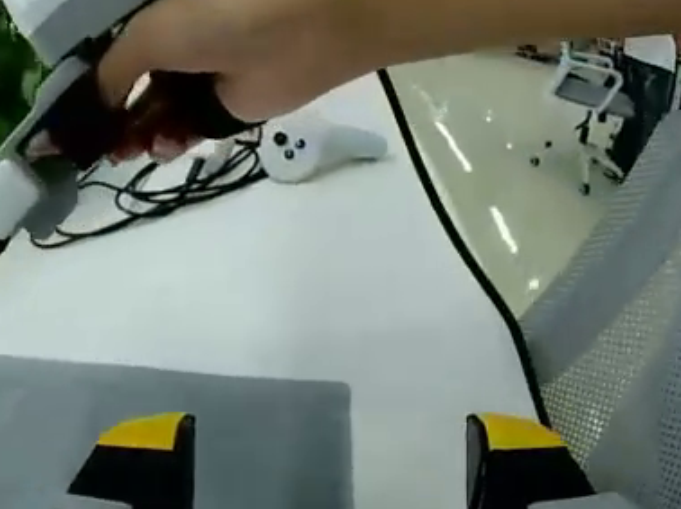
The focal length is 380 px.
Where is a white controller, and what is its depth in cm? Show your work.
Location: (296, 150)
Edges: (258, 150), (386, 150)
Span in pixels = 386 - 258 = 128 px
Physical span ≈ 13.7 cm
Depth = focal length * physical span / span in pixels = 380 * 13.7 / 128 = 40.7 cm
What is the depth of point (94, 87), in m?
0.10
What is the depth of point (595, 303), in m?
0.18
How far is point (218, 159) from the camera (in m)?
0.40
